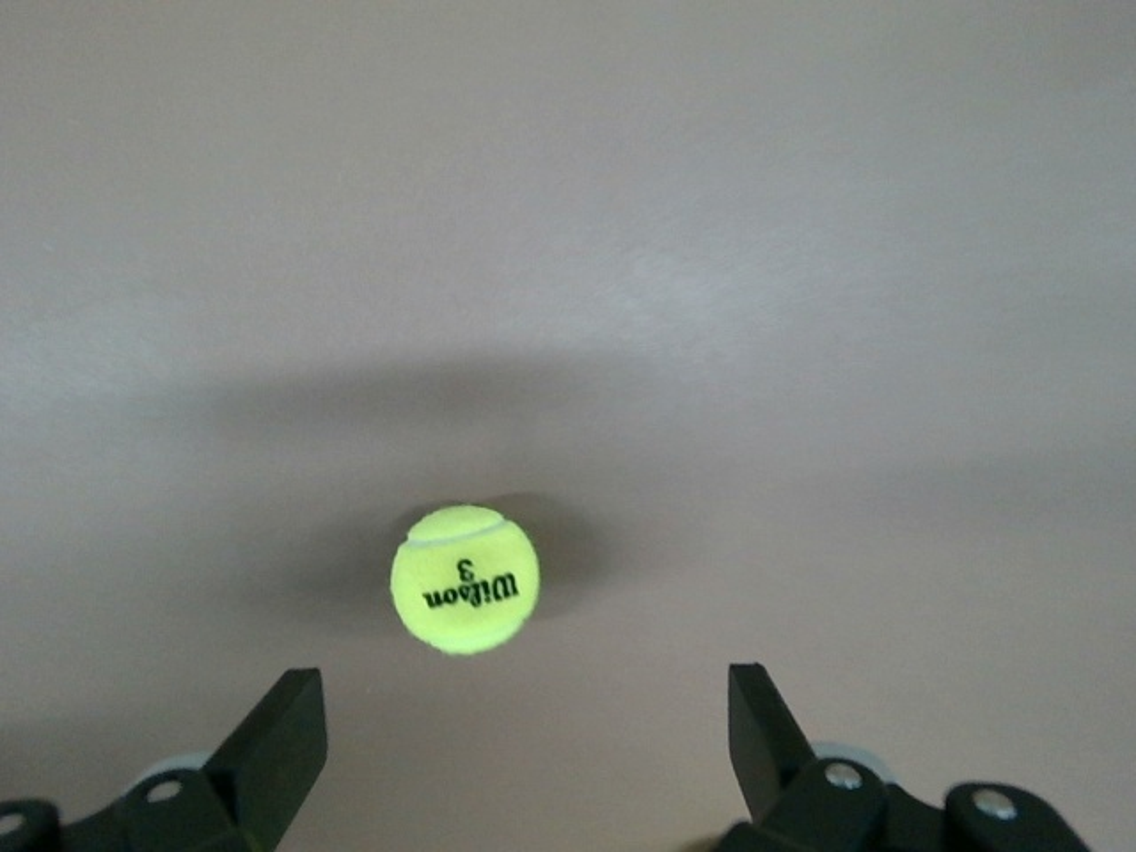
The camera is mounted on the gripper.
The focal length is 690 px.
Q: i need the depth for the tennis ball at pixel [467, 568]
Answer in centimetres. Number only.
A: 29.7
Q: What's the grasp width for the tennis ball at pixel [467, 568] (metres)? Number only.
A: 0.066
